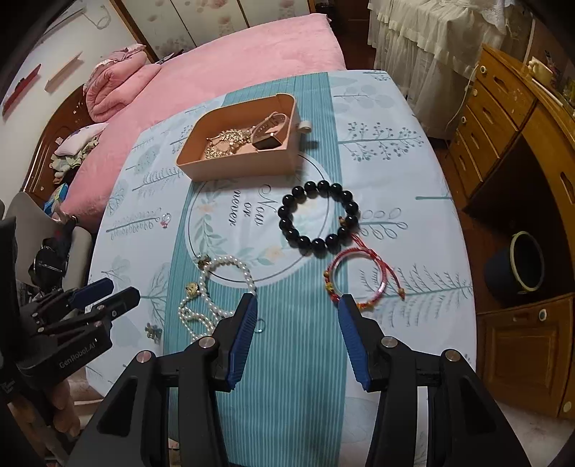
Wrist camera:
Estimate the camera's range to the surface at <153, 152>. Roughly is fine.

That's 0.39 m.

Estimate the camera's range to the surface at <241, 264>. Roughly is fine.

That's 0.25 m.

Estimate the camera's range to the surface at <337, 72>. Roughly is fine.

That's 0.36 m.

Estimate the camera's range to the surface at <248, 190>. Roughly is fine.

That's 0.29 m.

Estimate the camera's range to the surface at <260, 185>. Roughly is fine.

That's 0.28 m.

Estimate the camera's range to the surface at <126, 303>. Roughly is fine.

That's 0.15 m.

